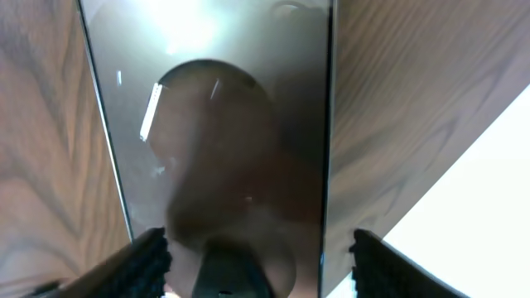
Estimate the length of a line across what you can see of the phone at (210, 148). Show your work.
Physical size ≈ 22.0 cm
Edge pixels: (109, 148), (329, 148)
Size in pixels = 329 − 109 = 220 px
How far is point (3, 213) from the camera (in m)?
0.23
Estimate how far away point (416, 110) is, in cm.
32.0
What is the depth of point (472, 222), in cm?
41.1
